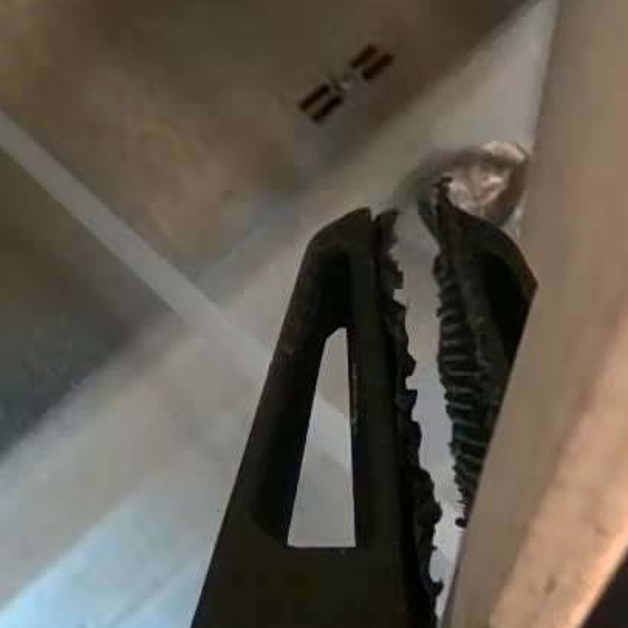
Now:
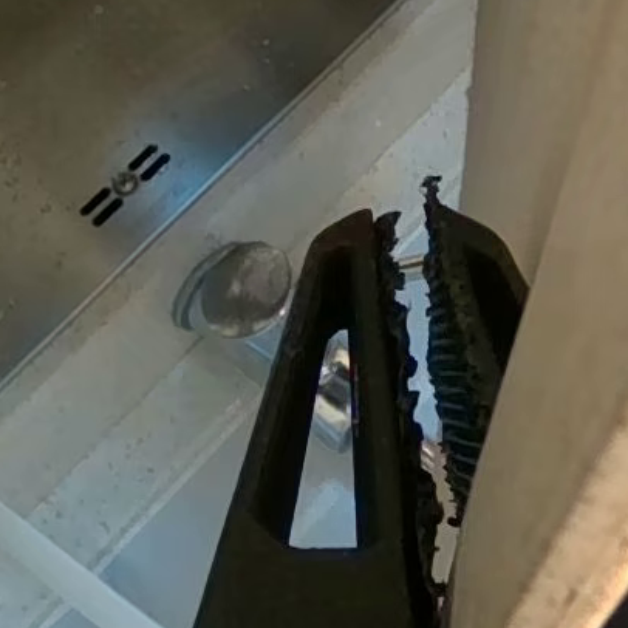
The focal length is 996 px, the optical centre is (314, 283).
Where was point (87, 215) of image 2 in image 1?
[305, 111]
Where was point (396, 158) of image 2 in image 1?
hidden
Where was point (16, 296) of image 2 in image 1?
[230, 187]
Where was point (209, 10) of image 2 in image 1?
out of view
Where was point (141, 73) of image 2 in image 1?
out of view
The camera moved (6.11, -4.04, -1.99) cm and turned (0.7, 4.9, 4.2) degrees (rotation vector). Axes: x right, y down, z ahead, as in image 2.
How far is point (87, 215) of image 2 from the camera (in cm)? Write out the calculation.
Same point in image 1: (305, 111)
Lens distortion: small
Corrected for the turn = (305, 111) rotated by (-0.7, -4.9, -4.2) degrees = (208, 127)
Disparity in x = 208 - 87 = 121 px
Pixels from centre = 208 - 314 = -106 px
Depth = (focal length * move right - pixels from centre * move ahead) / disparity = (996 * 6.11 - (-106) * (-1.99)) / 121 = (6085.56 - 210.94) / 121 = 5874.62 / 121 = 48.6 cm
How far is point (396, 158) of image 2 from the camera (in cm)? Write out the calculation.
Same point in image 1: hidden, so can't triangulate
Depth by eye: about 59.1 cm
